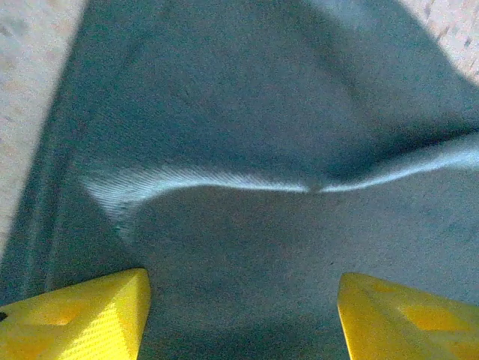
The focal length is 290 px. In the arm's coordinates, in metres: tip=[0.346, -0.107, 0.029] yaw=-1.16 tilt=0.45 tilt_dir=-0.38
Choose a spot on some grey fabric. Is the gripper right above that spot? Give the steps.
Grey fabric: pixel (253, 151)
Where the gripper would land: (231, 267)
Offset right in the picture ≈ 0.008 m
Offset up in the picture ≈ 0.042 m
Picture right, in the arm's axes = (cos(yaw), sin(yaw)) = (cos(-1.16), sin(-1.16)) = (0.399, -0.917)
Picture up, in the arm's axes = (-sin(yaw), cos(yaw)) = (0.917, 0.399)
Move = offset right × picture right + offset up × picture up = 0.008 × (0.399, -0.917) + 0.042 × (0.917, 0.399) = (0.042, 0.009) m
Goal = tip + move = (0.346, -0.107) + (0.042, 0.009) = (0.388, -0.098) m
Distance to move = √(0.042² + 0.009²) = 0.043 m
Lined up (within 0.02 m)? 0.043 ≥ 0.02, so no
